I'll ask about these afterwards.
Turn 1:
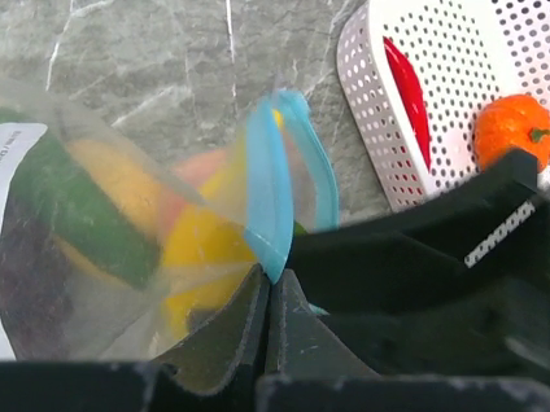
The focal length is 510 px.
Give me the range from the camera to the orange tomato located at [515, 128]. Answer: 17.7 in
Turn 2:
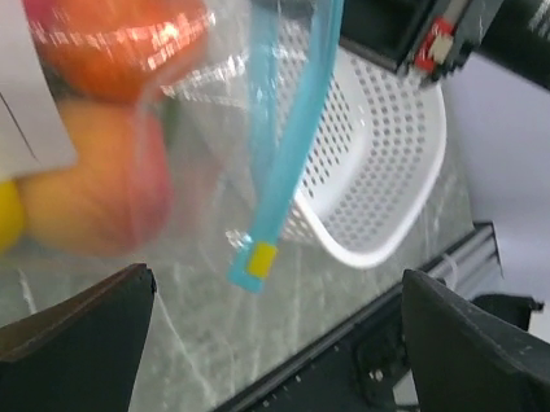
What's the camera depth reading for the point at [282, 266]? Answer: 17.4 in
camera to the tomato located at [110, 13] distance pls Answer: 7.0 in
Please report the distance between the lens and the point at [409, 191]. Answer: 18.1 in
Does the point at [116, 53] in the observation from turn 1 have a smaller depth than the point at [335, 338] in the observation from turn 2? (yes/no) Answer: yes
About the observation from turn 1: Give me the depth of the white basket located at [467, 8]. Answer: 19.2 in
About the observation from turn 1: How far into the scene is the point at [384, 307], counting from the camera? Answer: 7.7 in
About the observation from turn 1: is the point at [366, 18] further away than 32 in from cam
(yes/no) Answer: no
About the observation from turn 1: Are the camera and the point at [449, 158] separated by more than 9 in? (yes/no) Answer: yes
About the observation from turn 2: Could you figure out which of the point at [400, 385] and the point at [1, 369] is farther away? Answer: the point at [400, 385]
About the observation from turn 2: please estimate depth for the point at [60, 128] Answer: 6.8 in
